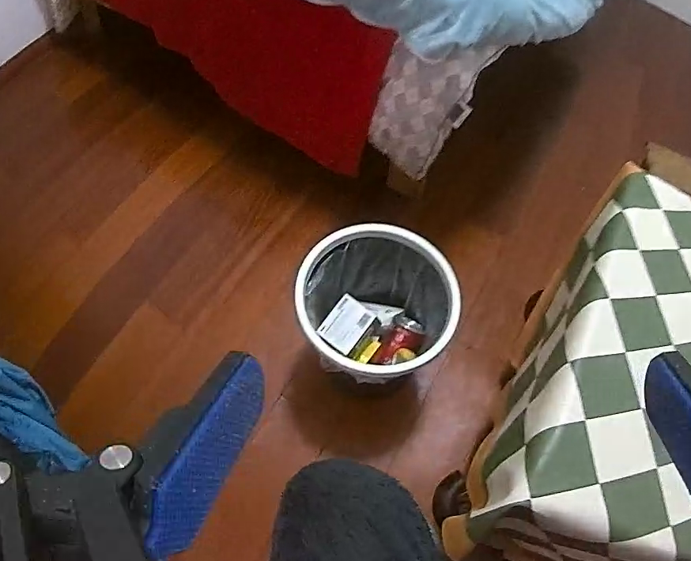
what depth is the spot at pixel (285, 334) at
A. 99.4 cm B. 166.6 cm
A

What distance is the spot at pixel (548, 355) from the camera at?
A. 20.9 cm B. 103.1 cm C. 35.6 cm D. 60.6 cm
D

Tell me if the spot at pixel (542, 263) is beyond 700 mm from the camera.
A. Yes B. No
A

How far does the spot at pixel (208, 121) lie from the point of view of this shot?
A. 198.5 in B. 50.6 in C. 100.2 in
B

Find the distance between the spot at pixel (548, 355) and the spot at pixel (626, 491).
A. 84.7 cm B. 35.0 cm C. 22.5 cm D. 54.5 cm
C

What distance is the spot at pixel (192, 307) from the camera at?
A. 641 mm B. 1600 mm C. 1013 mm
C

